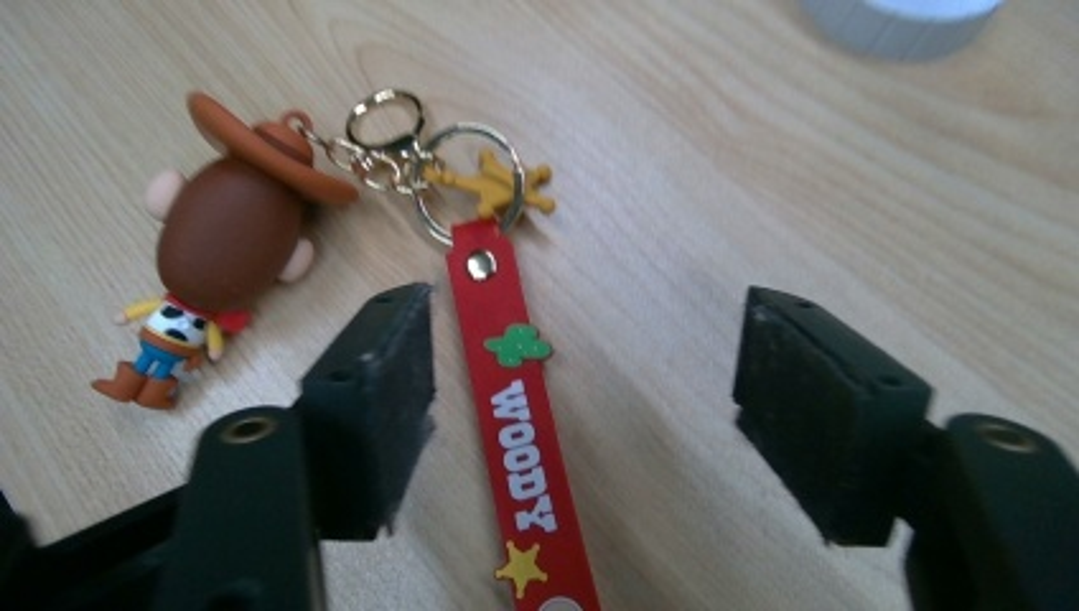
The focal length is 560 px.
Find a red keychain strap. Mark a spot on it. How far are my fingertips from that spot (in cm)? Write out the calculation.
Where the fingertips would meet: pixel (582, 337), depth ≈ 11.2 cm
Red keychain strap: pixel (548, 571), depth ≈ 11.1 cm
Ahead = object depth − fingertip depth = 11.1 − 11.2 = -0.1 cm
Right of the fingertips ≈ -0.7 cm
Down from the fingertips ≈ 4.7 cm
Total distance = √(ahead² + right² + down²) = √((-0.1)² + (-0.7)² + 4.7²) = 4.8 cm
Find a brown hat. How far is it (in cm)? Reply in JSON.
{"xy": [271, 146], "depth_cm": 12.3}
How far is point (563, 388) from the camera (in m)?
0.13
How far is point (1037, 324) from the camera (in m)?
0.14
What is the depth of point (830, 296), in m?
0.14
